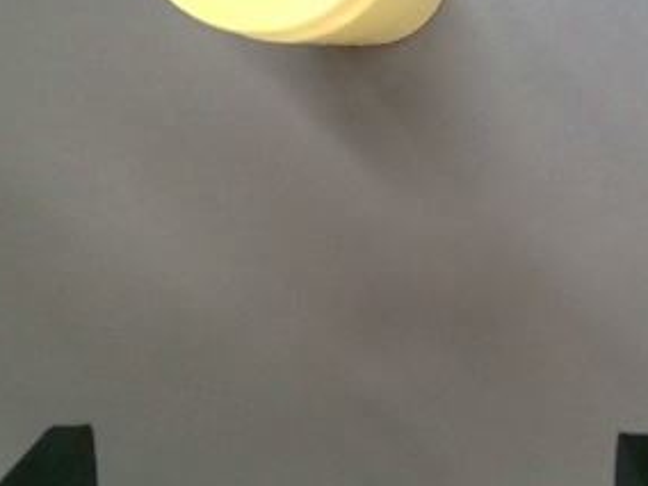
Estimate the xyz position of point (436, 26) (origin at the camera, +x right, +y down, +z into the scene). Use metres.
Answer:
(0.045, -0.087, 0.344)

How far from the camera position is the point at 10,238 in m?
0.404

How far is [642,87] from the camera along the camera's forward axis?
0.332 m

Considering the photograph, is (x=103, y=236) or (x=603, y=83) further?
(x=103, y=236)

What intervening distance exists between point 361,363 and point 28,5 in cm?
20.7

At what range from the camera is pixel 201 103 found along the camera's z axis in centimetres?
37.2

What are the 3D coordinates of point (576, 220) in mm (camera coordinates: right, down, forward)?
(102, -9, 350)

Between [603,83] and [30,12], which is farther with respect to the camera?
[30,12]

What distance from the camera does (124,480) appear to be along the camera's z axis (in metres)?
0.418

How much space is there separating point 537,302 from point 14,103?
0.237m

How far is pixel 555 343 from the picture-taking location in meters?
0.363

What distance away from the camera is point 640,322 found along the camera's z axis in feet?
1.160

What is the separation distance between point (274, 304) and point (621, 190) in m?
0.152

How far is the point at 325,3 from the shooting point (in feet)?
0.626

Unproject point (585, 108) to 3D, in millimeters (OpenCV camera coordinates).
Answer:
(103, -53, 339)

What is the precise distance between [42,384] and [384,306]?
0.520ft

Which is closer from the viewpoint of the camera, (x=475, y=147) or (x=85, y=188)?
(x=475, y=147)

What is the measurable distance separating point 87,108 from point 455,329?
181mm

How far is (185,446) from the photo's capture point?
1.339ft

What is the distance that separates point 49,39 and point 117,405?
0.161 m

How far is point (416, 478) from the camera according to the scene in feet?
1.276

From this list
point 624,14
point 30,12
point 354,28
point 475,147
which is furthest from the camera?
point 30,12

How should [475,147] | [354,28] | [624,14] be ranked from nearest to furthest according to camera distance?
1. [354,28]
2. [624,14]
3. [475,147]
